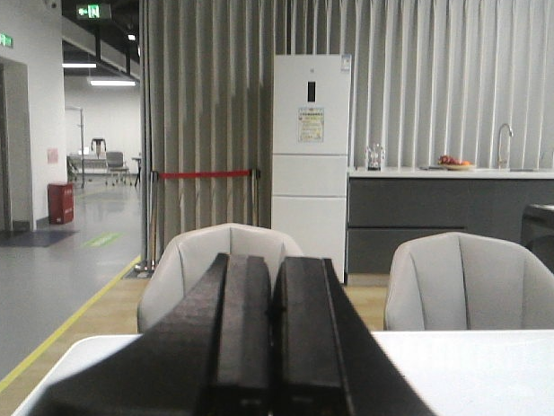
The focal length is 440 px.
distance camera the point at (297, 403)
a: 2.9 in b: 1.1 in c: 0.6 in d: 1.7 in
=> a
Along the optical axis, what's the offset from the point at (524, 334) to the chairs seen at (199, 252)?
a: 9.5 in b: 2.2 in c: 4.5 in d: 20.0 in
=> a
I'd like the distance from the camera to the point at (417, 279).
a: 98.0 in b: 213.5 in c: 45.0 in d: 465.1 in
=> c
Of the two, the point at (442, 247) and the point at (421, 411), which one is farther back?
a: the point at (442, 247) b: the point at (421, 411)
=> a
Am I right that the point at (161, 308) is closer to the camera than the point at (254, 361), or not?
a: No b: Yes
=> a
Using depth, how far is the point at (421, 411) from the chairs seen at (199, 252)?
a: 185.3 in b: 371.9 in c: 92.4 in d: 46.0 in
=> d
